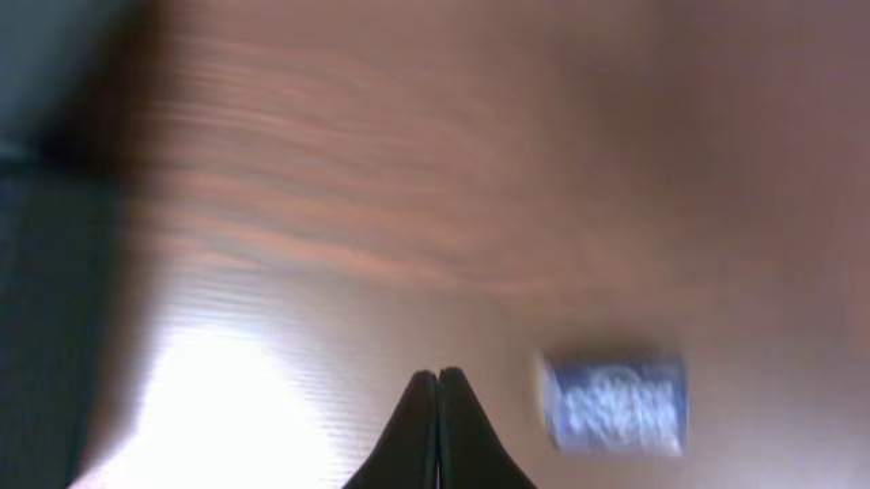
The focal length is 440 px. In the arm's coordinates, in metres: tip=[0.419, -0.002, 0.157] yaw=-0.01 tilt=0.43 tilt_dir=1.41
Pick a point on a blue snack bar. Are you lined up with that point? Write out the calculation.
Blue snack bar: pixel (615, 406)
Spot straight below the gripper: (412, 301)
Offset right in the image ≈ 0.115 m
Offset up in the image ≈ -0.057 m
Image right, in the arm's axes = (cos(yaw), sin(yaw)) = (cos(-0.01), sin(-0.01)) = (1.000, -0.010)
Image up, in the arm's axes = (-sin(yaw), cos(yaw)) = (0.010, 1.000)
Move = offset right × image right + offset up × image up = 0.115 × (1.000, -0.010) + (-0.057) × (0.010, 1.000) = (0.114, -0.058) m
New position = tip + move = (0.419, -0.002) + (0.114, -0.058) = (0.533, -0.060) m
Distance to move = √(0.114² + (-0.058)²) = 0.128 m
Lined up (within 0.02 m)? 0.128 ≥ 0.02, so no
